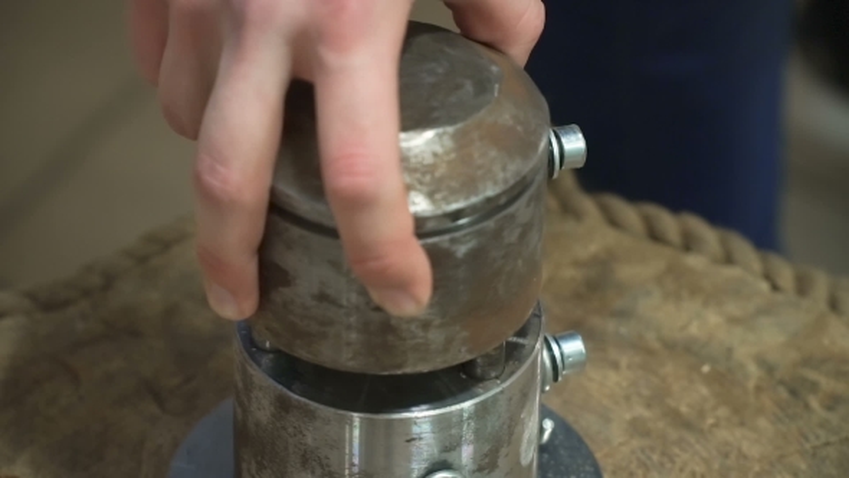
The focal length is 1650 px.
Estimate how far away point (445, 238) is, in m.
0.407
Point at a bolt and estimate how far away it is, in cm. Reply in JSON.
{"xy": [561, 357], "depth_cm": 50.3}
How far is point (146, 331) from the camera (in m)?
0.604
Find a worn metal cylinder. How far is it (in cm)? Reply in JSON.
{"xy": [446, 205], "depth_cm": 40.1}
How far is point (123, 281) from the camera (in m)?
0.630
